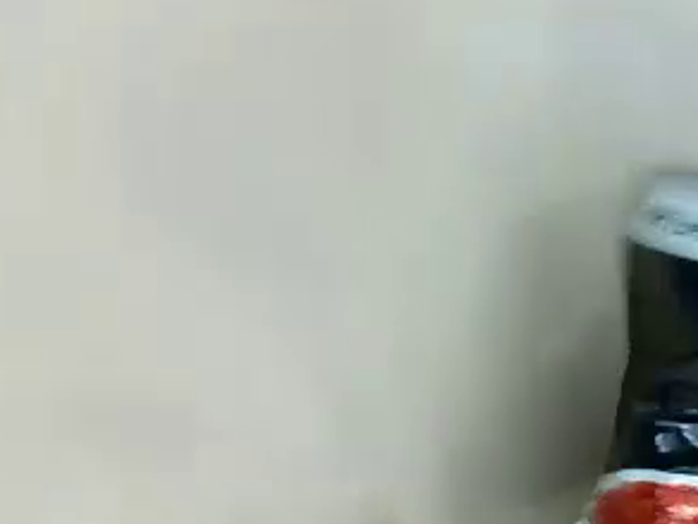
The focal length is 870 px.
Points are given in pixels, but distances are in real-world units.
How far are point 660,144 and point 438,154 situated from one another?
1.60 inches

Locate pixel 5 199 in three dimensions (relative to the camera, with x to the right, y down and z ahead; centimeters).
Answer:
(-7.9, -1.5, 19.0)

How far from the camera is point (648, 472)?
0.110 m

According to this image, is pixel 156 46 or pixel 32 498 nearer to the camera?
pixel 156 46

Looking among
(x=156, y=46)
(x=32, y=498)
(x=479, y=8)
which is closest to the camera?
(x=479, y=8)

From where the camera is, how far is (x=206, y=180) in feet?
0.571

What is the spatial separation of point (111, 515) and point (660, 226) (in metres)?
0.145

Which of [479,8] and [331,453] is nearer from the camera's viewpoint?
[479,8]

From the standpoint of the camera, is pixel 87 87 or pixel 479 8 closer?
pixel 479 8

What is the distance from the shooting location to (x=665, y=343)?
10.6 cm

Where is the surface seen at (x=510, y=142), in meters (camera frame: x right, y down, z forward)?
(0.029, -0.022, 0.155)

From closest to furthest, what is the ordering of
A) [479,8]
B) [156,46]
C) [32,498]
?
[479,8] → [156,46] → [32,498]

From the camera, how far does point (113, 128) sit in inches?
7.05

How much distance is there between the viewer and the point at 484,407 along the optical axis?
6.41 inches

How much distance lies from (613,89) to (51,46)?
0.119 meters

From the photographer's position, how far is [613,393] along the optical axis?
15.5 centimetres

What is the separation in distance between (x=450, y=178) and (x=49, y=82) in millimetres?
92

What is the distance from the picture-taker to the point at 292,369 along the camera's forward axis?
0.174 metres

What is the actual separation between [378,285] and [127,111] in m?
0.065

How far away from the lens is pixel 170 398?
183 millimetres

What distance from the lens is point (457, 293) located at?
16.1 centimetres

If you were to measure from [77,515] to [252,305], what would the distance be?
7.3 cm

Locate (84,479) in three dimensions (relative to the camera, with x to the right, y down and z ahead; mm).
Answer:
(-63, 50, 194)
